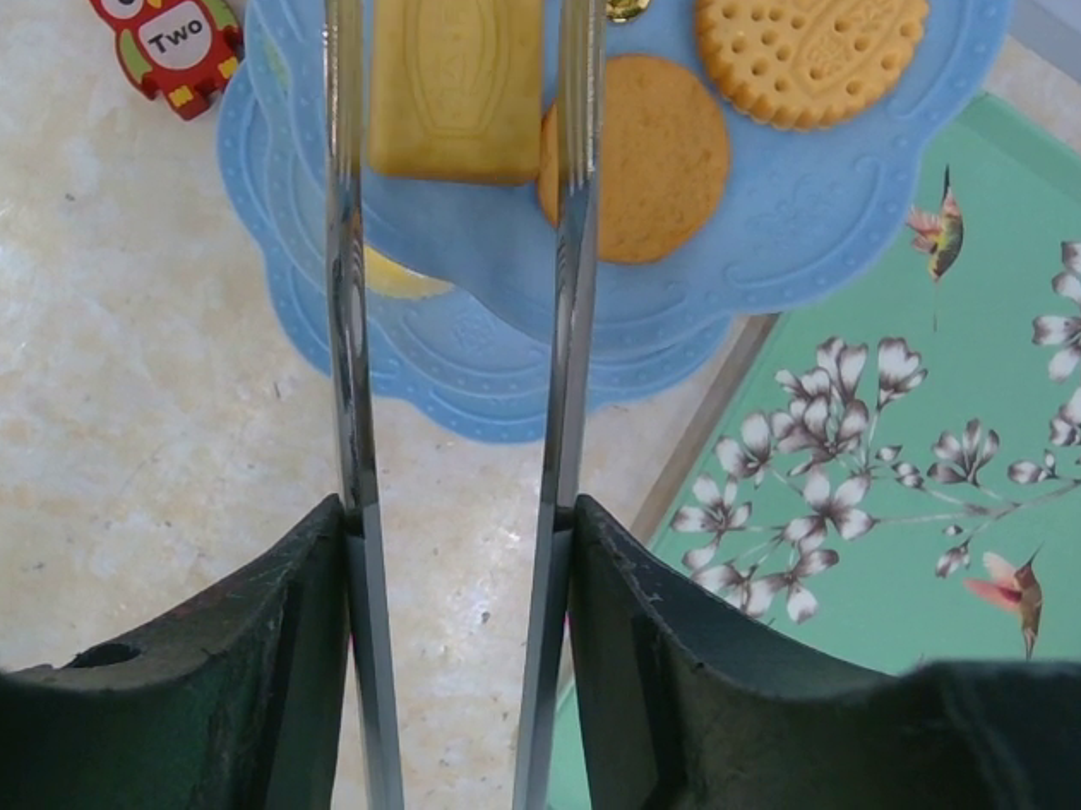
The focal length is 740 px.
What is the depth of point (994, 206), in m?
0.392
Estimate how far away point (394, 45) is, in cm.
15.0
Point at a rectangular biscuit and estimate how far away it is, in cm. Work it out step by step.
Location: (458, 76)
Opposite edges: (370, 83), (539, 86)
Size in the image = sqrt((539 - 370)^2 + (86 - 83)^2) = 169 px
Real size: about 3.5 cm
Distance = focal length * real size / size in the image = 740 * 3.5 / 169 = 15.3 cm
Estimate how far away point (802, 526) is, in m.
0.399
